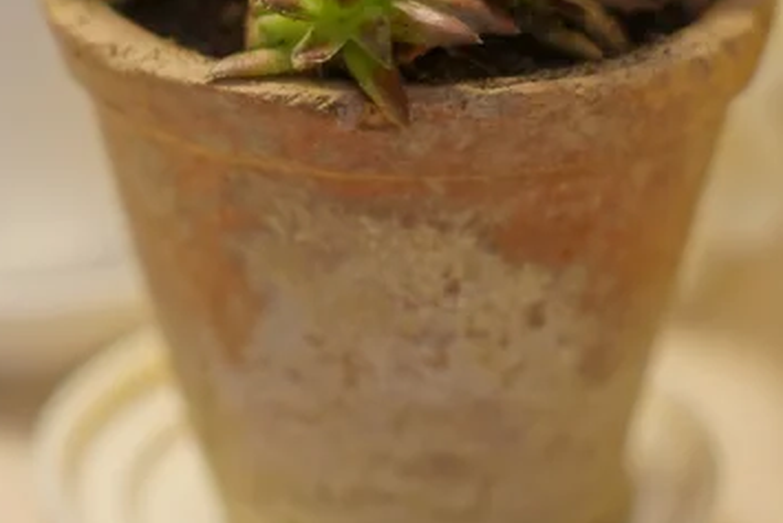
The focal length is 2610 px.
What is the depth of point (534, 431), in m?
0.39
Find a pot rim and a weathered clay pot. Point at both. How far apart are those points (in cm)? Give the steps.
Pot rim: at (340, 95), depth ≈ 35.6 cm
Weathered clay pot: at (411, 292), depth ≈ 37.4 cm
Difference in the image plane ≈ 3.1 cm
Depth difference = 37.4 − 35.6 = 1.8 cm
Total distance = √(difference in the image plane² + depth difference²) = √(3.1² + 1.8²) = 3.6 cm
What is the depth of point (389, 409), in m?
0.38
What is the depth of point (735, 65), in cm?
37.8
